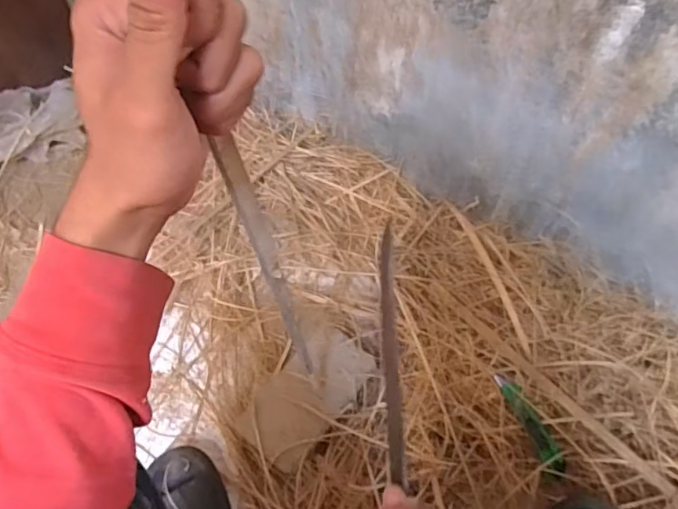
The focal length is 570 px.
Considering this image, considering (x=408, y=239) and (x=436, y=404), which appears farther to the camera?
(x=408, y=239)

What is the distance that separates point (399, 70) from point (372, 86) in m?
0.06

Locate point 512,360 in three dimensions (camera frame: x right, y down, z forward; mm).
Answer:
(246, 150, 823)

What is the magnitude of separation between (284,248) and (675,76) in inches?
24.12

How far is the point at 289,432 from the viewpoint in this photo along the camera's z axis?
79.3 centimetres

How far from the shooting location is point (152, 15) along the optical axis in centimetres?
19.6

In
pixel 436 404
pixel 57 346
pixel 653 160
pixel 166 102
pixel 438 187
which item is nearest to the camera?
pixel 166 102

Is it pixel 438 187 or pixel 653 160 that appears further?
pixel 438 187

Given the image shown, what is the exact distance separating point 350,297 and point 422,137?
28.2 cm

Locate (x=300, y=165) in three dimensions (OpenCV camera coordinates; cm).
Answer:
(-6.9, -15.9, 101.2)

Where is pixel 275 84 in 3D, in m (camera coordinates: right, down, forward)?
(-0.115, -0.304, 1.010)

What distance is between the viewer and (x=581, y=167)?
0.78m

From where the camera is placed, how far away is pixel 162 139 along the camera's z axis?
0.21 meters

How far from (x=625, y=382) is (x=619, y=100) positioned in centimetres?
39.0

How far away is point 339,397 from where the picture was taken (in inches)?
32.38

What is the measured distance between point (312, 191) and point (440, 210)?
23.1 cm

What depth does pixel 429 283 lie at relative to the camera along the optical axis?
0.91 m

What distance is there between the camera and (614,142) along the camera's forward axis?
2.361 feet

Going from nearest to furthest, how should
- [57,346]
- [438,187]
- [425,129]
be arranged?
[57,346] < [425,129] < [438,187]

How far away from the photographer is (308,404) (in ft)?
2.67

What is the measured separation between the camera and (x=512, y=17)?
0.67m

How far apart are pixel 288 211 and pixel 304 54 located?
0.27 m

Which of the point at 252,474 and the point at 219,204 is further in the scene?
the point at 219,204
